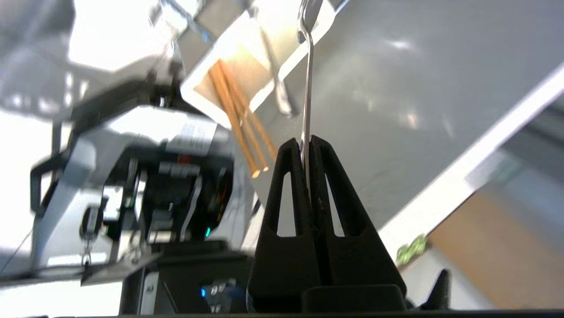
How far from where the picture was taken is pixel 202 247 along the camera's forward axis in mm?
552

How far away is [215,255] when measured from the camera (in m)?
0.512

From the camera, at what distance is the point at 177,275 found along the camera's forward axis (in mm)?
454

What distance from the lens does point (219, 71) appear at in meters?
0.329

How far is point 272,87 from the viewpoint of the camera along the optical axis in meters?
0.311

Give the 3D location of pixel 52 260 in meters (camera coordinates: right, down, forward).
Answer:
(-0.575, 0.243, 0.720)

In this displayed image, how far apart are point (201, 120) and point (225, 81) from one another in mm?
379

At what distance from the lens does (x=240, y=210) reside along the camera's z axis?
91.0 centimetres

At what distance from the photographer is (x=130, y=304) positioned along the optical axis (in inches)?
16.46

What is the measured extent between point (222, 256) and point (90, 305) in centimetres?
20.0

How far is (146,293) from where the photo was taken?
0.420 m

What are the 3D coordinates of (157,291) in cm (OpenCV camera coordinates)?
(-18.4, 19.2, 42.8)

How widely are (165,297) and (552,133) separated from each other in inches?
25.51

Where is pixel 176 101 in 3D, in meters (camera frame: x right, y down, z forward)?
(-0.251, -0.149, 0.693)

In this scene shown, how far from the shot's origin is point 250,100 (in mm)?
315

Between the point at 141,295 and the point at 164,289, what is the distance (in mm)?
31

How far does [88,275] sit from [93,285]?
18 millimetres
